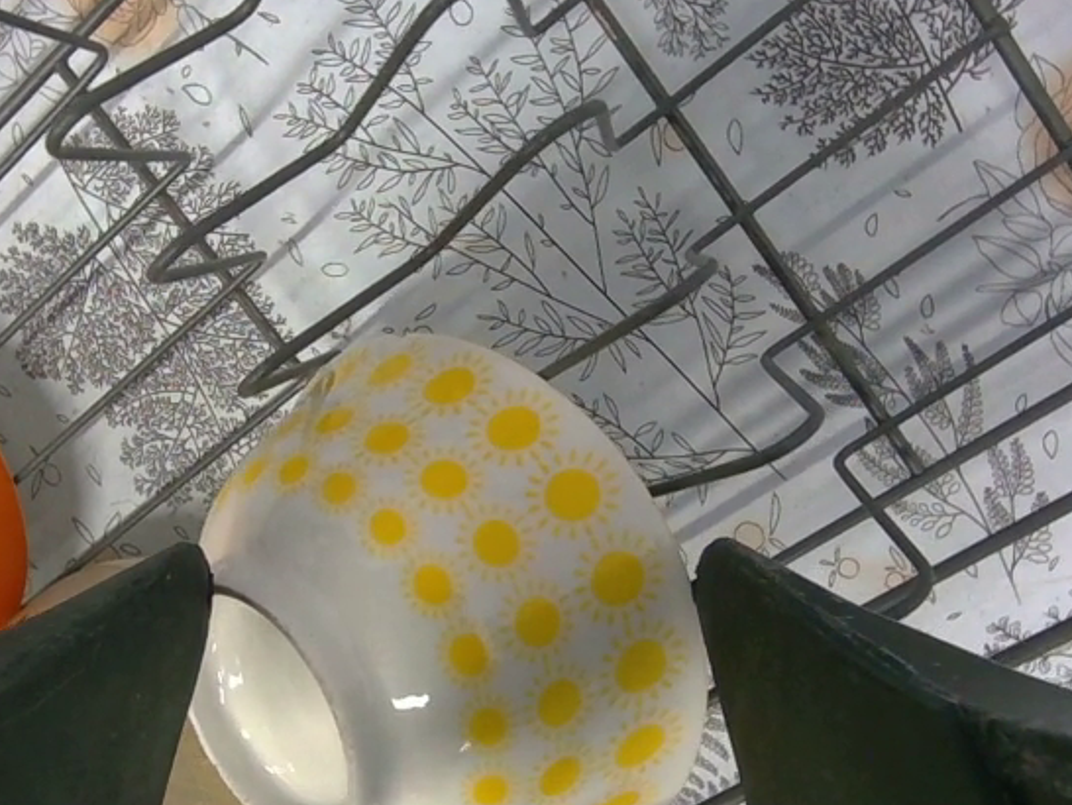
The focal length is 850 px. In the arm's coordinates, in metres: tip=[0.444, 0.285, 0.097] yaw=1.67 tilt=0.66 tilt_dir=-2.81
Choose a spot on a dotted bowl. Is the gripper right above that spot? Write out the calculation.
Dotted bowl: pixel (446, 711)
Where the gripper would land: (453, 555)
Gap right in the picture ≈ 0.002 m
Gap up in the picture ≈ -0.018 m
Picture right, in the arm's axes = (cos(yaw), sin(yaw)) = (cos(1.67), sin(1.67)) = (-0.099, 0.995)
Picture up, in the arm's axes = (-sin(yaw), cos(yaw)) = (-0.995, -0.099)
Move = gap right * picture right + gap up * picture up = 0.002 * (-0.099, 0.995) + (-0.018) * (-0.995, -0.099) = (0.018, 0.004) m
Goal = tip + move = (0.444, 0.285) + (0.018, 0.004) = (0.462, 0.289) m
Length of the move = sqrt(0.018^2 + 0.004^2) = 0.018 m
Lined up (within 0.02 m)? 0.018 < 0.02, so yes
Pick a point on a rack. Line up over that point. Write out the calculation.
Rack: pixel (187, 260)
Where the gripper would land: (453, 555)
Gap right in the picture ≈ -0.094 m
Gap up in the picture ≈ 0.051 m
Picture right, in the arm's axes = (cos(yaw), sin(yaw)) = (cos(1.67), sin(1.67)) = (-0.099, 0.995)
Picture up, in the arm's axes = (-sin(yaw), cos(yaw)) = (-0.995, -0.099)
Move = gap right * picture right + gap up * picture up = -0.094 * (-0.099, 0.995) + 0.051 * (-0.995, -0.099) = (-0.041, -0.099) m
Goal = tip + move = (0.444, 0.285) + (-0.041, -0.099) = (0.403, 0.186) m
Length of the move = sqrt((-0.041)^2 + (-0.099)^2) = 0.107 m
Already lined up (within 0.02 m)? 0.107 >= 0.02, so no
